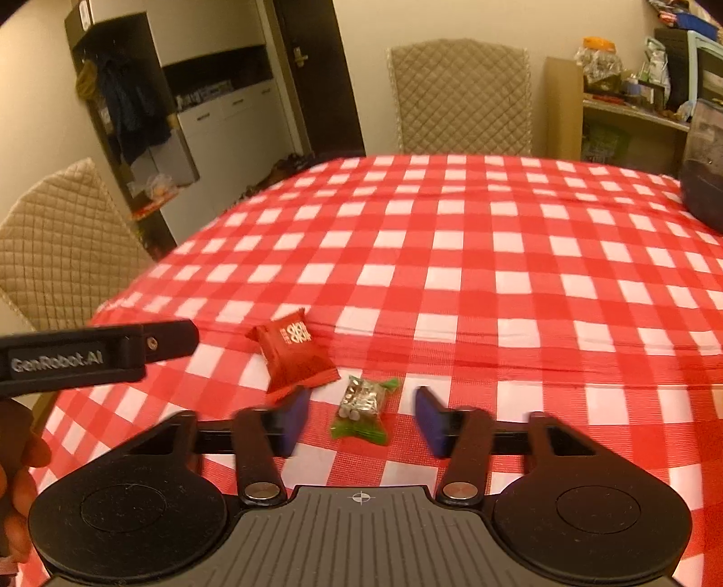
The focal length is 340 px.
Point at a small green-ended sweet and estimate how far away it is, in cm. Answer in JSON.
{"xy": [361, 409], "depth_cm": 17.2}
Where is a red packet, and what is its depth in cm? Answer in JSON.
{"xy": [293, 355], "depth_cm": 20.3}
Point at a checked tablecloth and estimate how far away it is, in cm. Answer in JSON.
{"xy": [474, 279], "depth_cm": 24.9}
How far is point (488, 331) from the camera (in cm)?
21.1
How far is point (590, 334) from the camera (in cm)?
18.8
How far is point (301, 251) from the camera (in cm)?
32.6
